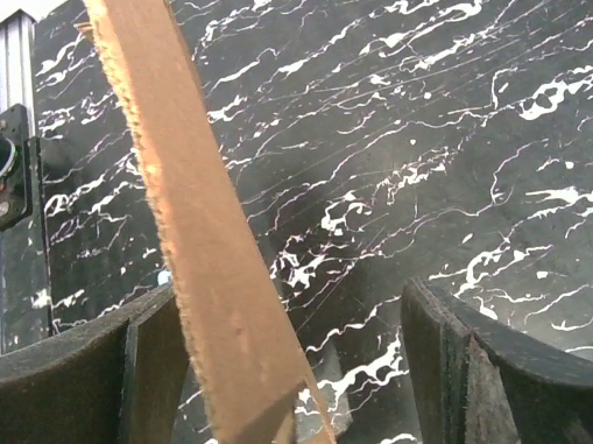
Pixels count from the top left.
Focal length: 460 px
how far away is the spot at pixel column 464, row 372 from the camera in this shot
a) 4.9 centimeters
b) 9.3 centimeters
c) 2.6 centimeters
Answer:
b
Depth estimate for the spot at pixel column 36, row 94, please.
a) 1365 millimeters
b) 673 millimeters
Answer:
b
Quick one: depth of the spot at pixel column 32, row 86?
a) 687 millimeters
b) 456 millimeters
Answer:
a
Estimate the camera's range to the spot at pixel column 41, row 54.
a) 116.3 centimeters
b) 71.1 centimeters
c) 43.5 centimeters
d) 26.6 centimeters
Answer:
b
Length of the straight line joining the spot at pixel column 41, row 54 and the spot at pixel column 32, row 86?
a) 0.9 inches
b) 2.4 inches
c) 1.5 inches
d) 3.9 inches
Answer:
b
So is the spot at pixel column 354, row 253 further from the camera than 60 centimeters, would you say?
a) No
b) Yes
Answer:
a
